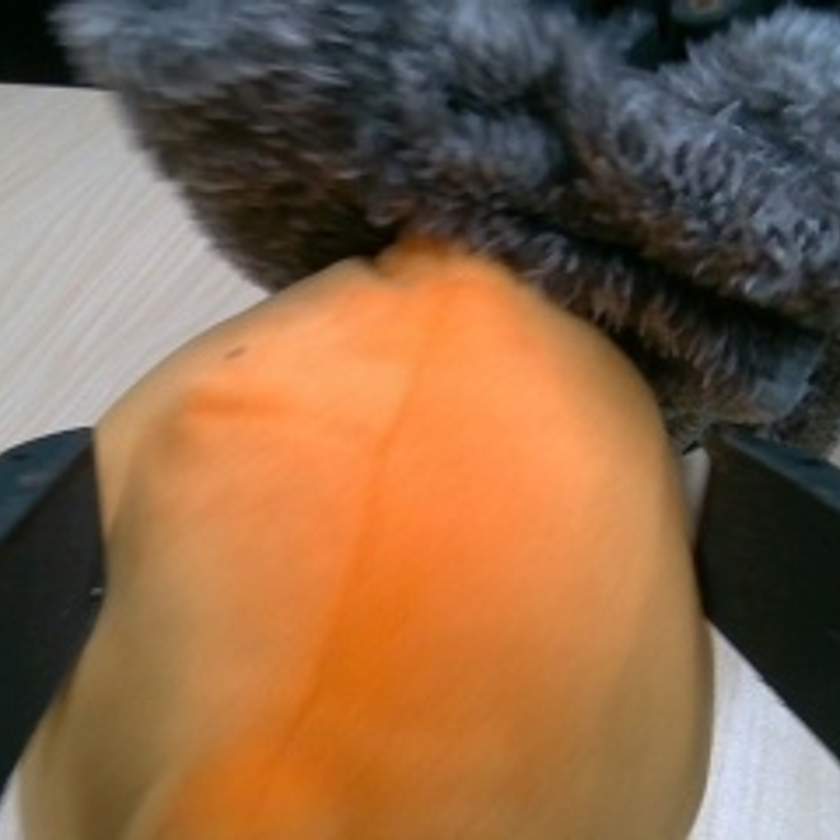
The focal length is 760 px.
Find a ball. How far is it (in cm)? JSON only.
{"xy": [397, 561], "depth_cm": 8.0}
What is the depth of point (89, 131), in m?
0.459
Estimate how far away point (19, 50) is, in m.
1.009
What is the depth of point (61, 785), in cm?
8.5
